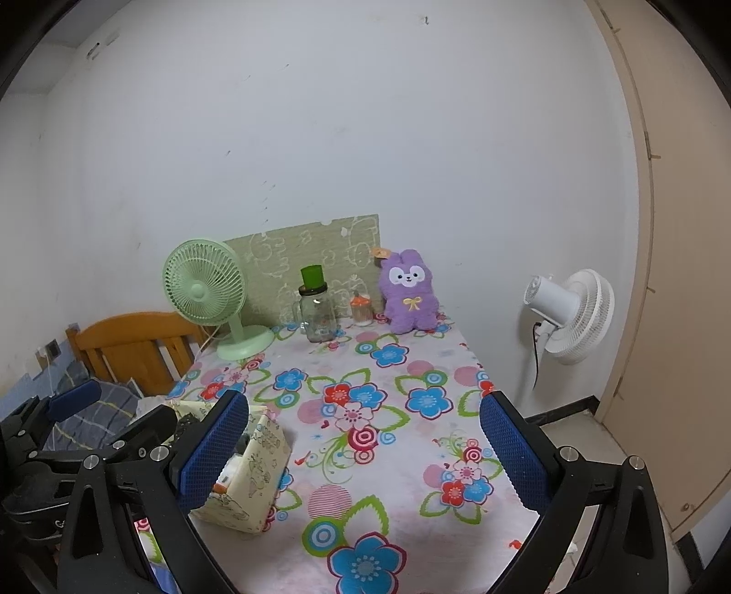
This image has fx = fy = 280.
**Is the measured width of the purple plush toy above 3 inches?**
Yes.

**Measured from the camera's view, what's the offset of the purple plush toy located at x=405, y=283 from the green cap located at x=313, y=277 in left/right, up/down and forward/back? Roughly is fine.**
Right: 9 inches, down: 0 inches, forward: 1 inch.

